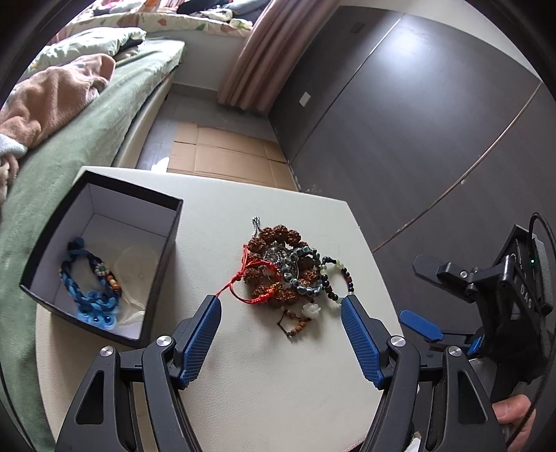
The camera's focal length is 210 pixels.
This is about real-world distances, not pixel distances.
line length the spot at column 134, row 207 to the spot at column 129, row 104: 403 mm
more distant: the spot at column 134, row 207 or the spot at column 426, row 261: the spot at column 134, row 207
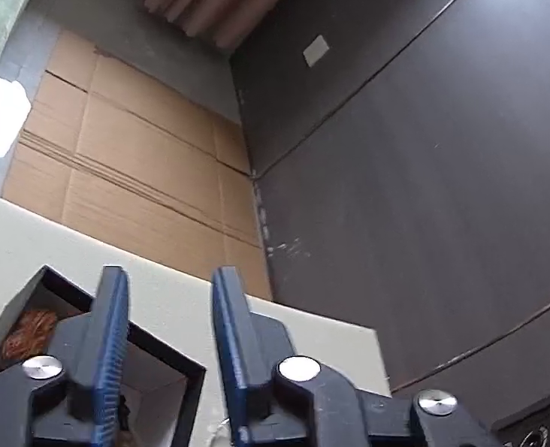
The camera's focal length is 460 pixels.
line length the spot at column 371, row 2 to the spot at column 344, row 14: 109 mm
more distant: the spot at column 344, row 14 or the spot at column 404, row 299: the spot at column 344, row 14
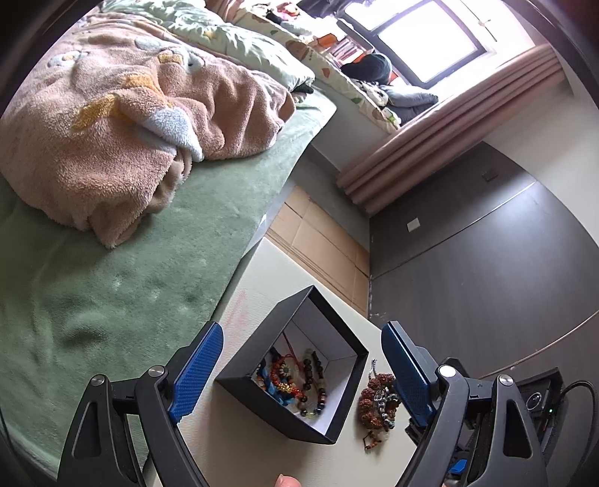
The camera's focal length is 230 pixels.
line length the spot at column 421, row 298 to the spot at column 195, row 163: 1035 mm
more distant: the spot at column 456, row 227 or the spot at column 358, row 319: the spot at column 456, row 227
